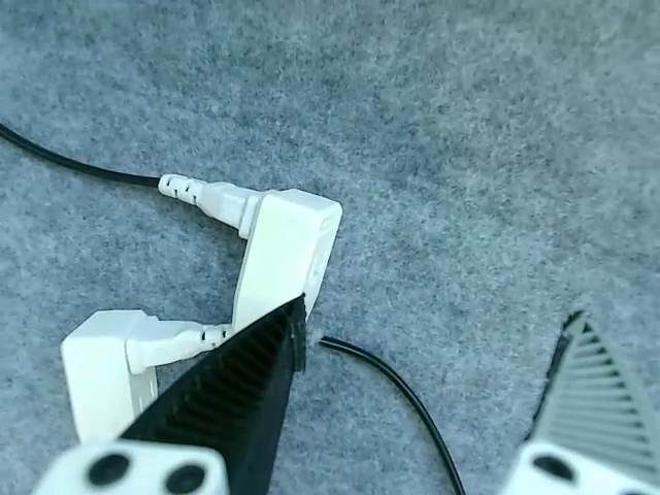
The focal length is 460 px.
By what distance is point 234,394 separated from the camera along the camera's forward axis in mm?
94

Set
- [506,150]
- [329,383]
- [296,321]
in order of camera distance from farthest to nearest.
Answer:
[329,383], [506,150], [296,321]

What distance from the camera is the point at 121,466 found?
0.072m

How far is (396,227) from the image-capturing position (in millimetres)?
158

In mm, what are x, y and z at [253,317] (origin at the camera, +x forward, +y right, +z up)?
(141, -24, -21)

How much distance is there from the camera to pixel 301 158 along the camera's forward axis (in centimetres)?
15.6

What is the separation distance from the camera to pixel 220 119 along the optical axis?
0.155 metres

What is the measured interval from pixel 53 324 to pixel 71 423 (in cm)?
4.3

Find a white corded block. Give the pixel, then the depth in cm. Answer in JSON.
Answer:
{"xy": [289, 242], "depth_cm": 13.3}

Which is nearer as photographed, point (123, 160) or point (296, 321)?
point (296, 321)

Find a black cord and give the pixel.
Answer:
(391, 373)

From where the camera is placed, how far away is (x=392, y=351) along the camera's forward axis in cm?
16.9

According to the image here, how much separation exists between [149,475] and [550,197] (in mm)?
137

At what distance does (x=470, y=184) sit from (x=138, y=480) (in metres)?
0.125

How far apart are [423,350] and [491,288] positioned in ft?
0.107

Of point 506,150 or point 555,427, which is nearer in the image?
point 555,427

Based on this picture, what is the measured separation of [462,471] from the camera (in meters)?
0.178

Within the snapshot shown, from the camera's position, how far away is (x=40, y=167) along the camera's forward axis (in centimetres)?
16.5

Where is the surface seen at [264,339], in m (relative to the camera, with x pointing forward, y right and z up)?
(0.112, -0.016, -0.022)
